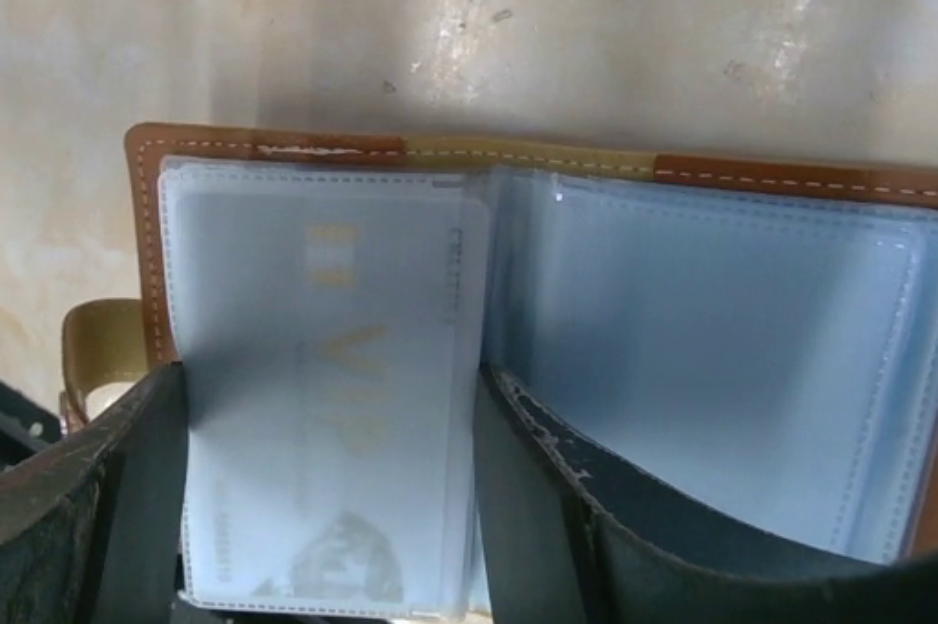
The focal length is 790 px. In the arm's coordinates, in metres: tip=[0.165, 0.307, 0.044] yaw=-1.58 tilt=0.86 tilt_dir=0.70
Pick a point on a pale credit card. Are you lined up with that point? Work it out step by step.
Pale credit card: at (322, 258)
Where the gripper would land if it went straight down: (337, 380)
Error right in the image ≈ 0.000 m
Error up in the image ≈ 0.025 m
Image right, in the arm's axes = (cos(yaw), sin(yaw)) = (cos(-1.58), sin(-1.58)) = (-0.009, -1.000)
Image up, in the arm's axes = (-sin(yaw), cos(yaw)) = (1.000, -0.009)
Move = error right × image right + error up × image up = 0.000 × (-0.009, -1.000) + 0.025 × (1.000, -0.009) = (0.025, 0.000) m
Goal = tip + move = (0.165, 0.307) + (0.025, 0.000) = (0.190, 0.307) m
Length of the move = √(0.025² + 0.000²) = 0.025 m
Lined up (within 0.02 m)? 0.025 ≥ 0.02, so no
